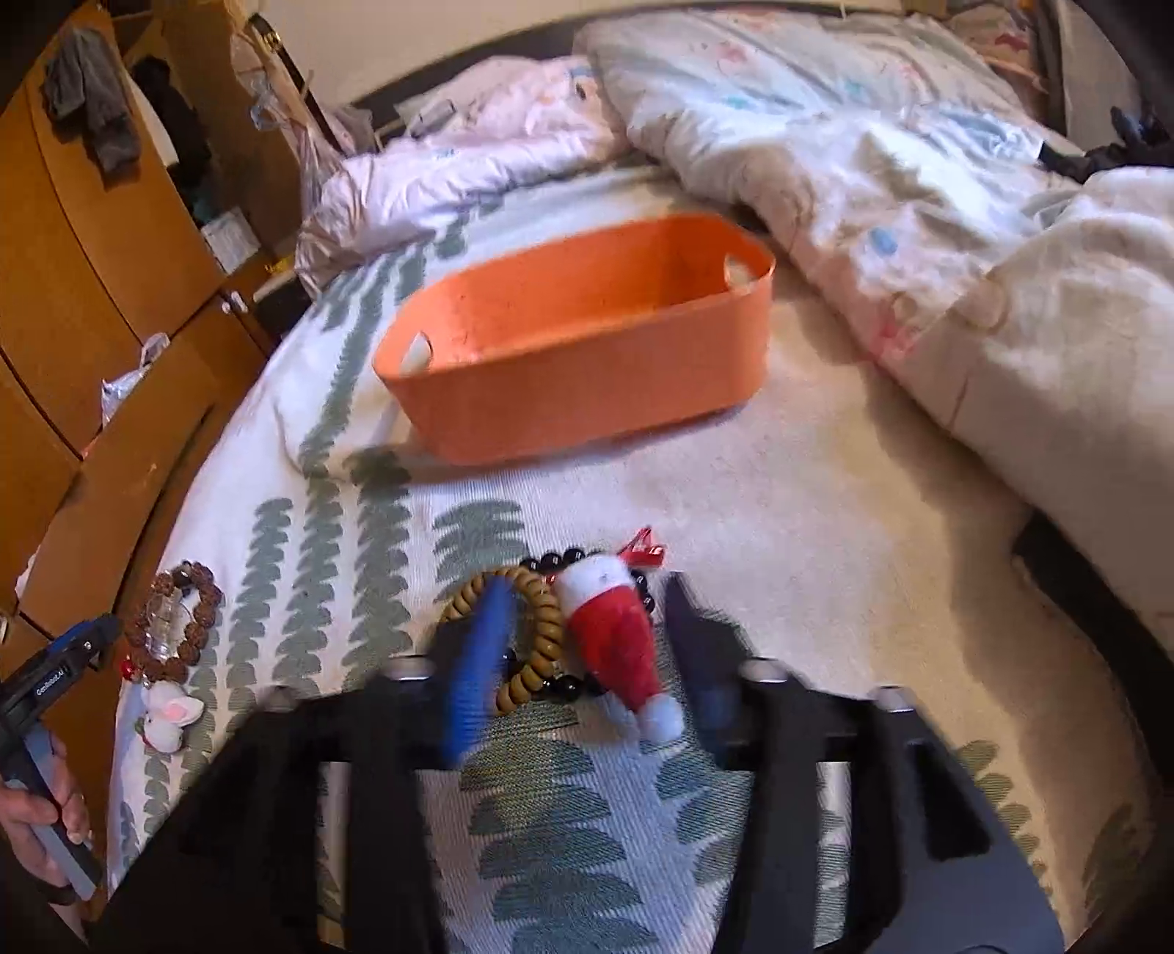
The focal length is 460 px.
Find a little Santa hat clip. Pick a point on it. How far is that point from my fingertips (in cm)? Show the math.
Where the fingertips would meet: at (583, 597), depth ~ 12.9 cm
Little Santa hat clip: at (596, 594), depth ~ 14.3 cm
Forward = object depth - fingertip depth = 14.3 - 12.9 = 1.4 cm
Right of the fingertips ~ 0.4 cm
Down from the fingertips ~ 0.3 cm
Total distance = sqrt(forward**2 + right**2 + down**2) = sqrt(1.4**2 + 0.4**2 + 0.3**2) = 1.5 cm
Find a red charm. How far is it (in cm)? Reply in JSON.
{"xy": [637, 551], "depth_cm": 17.5}
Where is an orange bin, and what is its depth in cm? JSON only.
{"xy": [633, 326], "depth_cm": 16.6}
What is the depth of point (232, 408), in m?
1.023
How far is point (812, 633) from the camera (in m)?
0.134
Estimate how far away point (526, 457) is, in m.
0.243
